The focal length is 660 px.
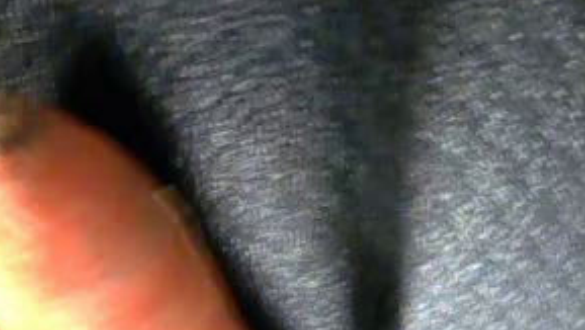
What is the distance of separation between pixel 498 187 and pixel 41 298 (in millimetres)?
52

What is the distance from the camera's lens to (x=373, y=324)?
3.69 inches

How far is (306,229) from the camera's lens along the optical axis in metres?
0.079

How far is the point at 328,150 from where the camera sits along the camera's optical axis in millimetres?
72

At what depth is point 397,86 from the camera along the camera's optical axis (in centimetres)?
6.8

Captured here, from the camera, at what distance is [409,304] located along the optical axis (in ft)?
0.300

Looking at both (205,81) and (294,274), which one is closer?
(205,81)

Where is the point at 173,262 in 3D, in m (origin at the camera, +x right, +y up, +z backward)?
(-0.013, -0.010, -0.069)

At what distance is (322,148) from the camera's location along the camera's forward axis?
0.072 m

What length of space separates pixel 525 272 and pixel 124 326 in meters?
0.054

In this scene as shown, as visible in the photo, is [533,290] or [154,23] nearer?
[154,23]

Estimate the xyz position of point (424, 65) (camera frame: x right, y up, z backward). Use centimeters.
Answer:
(1.3, 1.0, -6.7)

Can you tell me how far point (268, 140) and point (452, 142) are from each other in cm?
2.0

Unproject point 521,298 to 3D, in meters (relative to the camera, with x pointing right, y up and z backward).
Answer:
(0.031, -0.018, -0.094)

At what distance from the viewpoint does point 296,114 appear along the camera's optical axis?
6.8cm

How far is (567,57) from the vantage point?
68 mm

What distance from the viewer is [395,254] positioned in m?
0.085

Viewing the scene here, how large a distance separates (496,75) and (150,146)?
0.118 feet

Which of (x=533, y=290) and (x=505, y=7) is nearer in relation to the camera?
(x=505, y=7)

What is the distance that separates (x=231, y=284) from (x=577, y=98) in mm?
45
